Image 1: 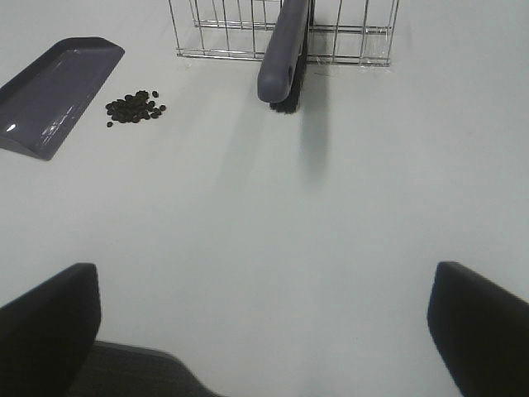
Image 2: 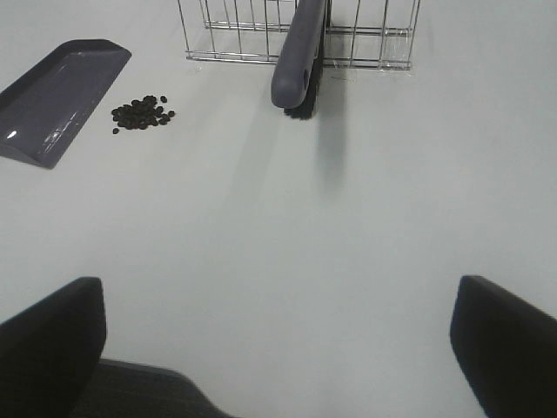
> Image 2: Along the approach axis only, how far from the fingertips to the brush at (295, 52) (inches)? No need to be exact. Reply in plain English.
Ignoring sideways offset, the brush at (295, 52) is ahead of the fingertips along the gripper's axis by 10 in.
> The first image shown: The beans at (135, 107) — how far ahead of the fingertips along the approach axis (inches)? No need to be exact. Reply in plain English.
The approach-axis offset between the TCP and the beans at (135, 107) is 17 in.
